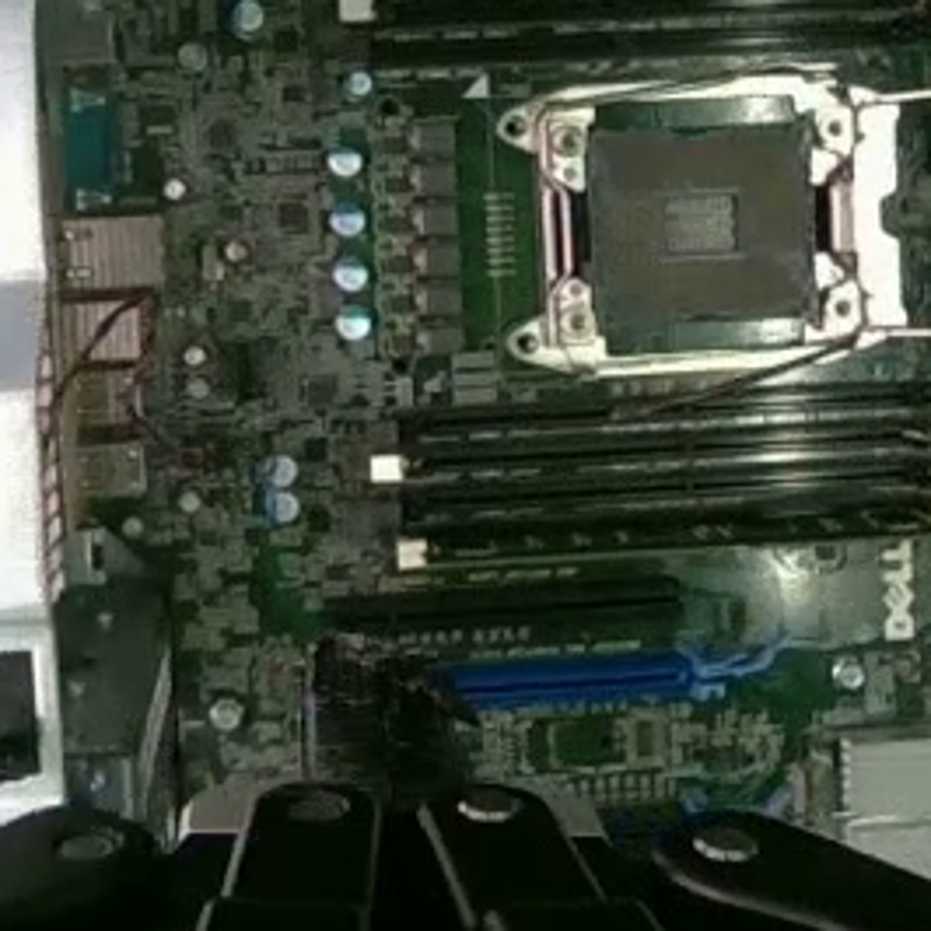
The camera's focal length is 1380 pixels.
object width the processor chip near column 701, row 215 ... 6 centimetres
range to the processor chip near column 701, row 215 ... 36 centimetres
